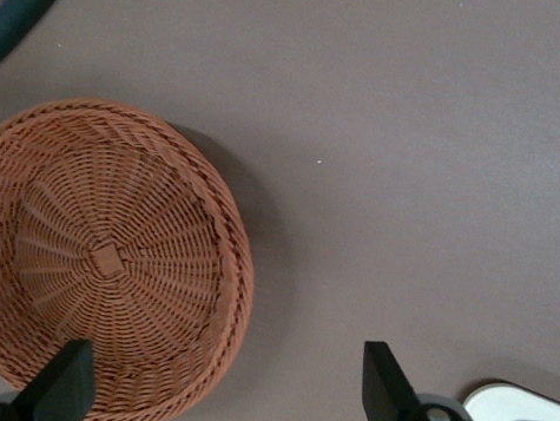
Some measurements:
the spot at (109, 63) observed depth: 41 cm
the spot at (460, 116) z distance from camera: 37 cm
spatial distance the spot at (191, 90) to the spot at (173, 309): 20 cm
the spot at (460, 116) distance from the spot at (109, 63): 31 cm
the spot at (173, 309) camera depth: 42 cm
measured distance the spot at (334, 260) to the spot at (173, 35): 24 cm
